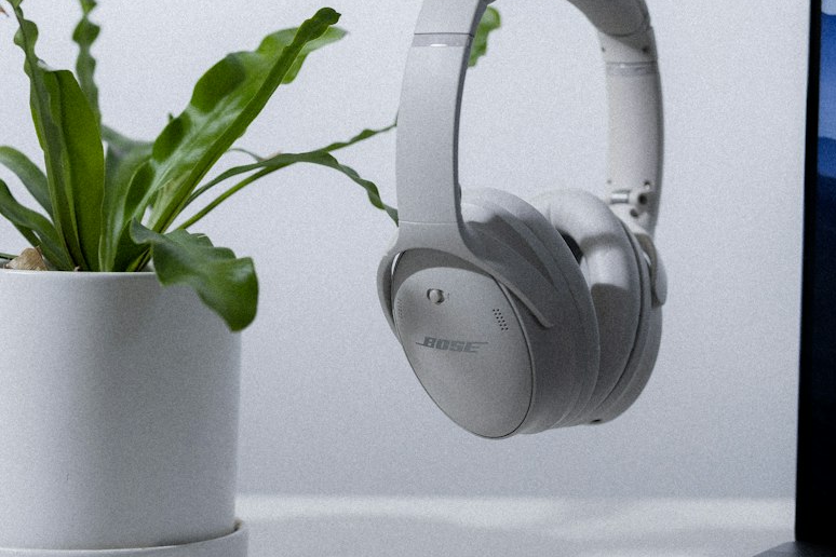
Is the green leaf at pixel (226, 111)'s width bigger than 1 cm?
Options: Yes | No
Yes
Work out how long the padded ear cushion at pixel (570, 325) is.
Options: 5.3 cm | 8.8 cm
8.8 cm
What distance is there between the white headphone at pixel (542, 256) and the green leaf at pixel (226, 111)?
Options: 17.0 cm | 9.7 cm
17.0 cm
